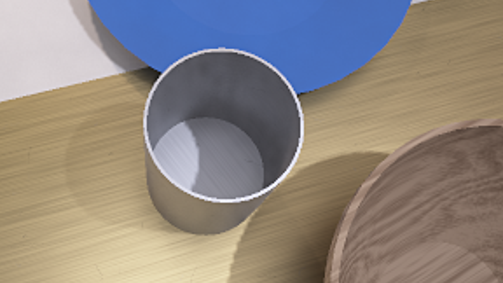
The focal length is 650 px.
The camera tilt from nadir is 18°.
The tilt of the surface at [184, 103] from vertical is 1°.
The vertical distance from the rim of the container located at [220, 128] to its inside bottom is 8.2 centimeters.
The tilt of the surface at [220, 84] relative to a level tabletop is 90°.
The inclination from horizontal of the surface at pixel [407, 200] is 54°.
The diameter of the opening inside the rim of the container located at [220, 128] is 5.8 centimeters.
